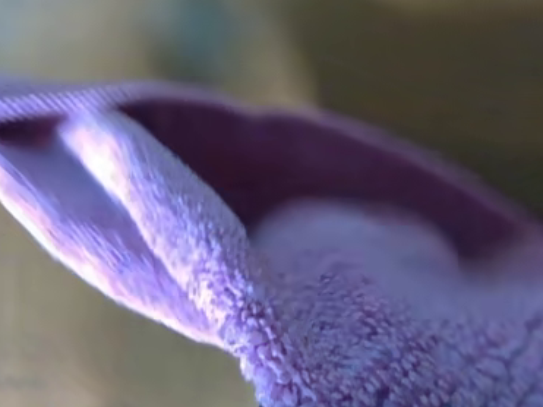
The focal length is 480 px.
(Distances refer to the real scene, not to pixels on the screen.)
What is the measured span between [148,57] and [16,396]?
38.0 cm

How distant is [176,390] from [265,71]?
0.819 ft

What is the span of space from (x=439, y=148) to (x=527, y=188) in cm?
5.1

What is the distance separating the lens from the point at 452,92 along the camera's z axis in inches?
9.98

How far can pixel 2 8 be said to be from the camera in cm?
60.7

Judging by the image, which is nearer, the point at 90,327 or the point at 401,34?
the point at 401,34

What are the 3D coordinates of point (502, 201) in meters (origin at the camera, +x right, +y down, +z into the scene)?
(0.118, -0.001, 0.233)

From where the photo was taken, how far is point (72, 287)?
0.469 metres

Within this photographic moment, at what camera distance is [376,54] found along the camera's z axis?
0.933 feet

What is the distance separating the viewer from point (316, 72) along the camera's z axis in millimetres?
311

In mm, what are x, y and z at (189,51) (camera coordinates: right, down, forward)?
(-65, -122, 389)

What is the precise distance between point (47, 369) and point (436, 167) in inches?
16.95

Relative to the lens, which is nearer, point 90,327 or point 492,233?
point 492,233

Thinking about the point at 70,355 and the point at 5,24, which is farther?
the point at 5,24

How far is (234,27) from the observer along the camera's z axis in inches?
14.19

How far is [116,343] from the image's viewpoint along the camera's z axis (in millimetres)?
422

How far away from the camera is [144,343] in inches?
15.68

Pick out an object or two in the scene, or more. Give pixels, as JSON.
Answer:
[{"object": "cloth", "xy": [332, 296]}]
